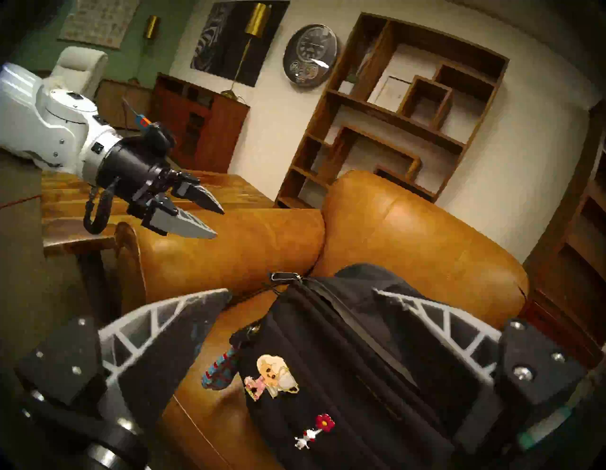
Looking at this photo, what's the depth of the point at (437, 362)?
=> 66mm
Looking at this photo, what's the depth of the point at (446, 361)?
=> 62mm
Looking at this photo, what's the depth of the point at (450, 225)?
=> 748mm
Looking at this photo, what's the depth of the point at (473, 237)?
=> 716mm
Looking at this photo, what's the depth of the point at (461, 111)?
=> 1444mm
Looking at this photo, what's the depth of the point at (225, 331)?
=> 489mm
